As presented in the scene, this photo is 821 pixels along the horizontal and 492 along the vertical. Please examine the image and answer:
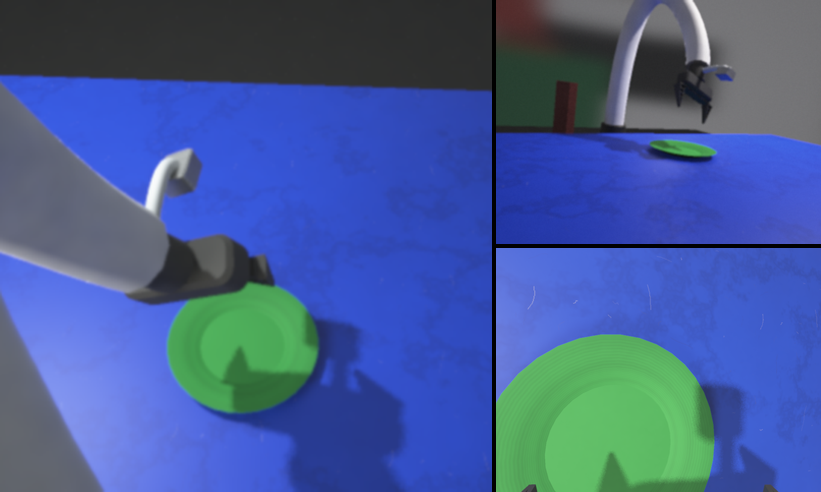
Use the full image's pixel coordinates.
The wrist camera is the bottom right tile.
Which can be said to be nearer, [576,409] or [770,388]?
[576,409]

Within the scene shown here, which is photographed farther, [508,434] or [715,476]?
[715,476]

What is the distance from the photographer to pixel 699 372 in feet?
0.809

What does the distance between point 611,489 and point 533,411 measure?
87 mm

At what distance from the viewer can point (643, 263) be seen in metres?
0.225

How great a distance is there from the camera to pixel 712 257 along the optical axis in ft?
0.844

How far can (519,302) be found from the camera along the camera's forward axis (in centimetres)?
18.4

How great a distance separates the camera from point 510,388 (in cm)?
16.6

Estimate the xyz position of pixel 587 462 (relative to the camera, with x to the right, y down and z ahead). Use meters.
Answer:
(-0.055, 0.072, 0.197)

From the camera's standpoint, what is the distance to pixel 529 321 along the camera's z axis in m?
0.186

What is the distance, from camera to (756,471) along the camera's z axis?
0.899 feet

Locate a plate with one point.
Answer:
[604,421]

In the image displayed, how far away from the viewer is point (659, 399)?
22.2 cm

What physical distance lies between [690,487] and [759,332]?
178mm

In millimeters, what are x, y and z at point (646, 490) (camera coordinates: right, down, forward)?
(-11, 103, 216)

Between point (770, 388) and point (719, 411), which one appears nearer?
point (719, 411)

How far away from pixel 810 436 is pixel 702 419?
17.1 cm

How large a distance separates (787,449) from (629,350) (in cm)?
22.3
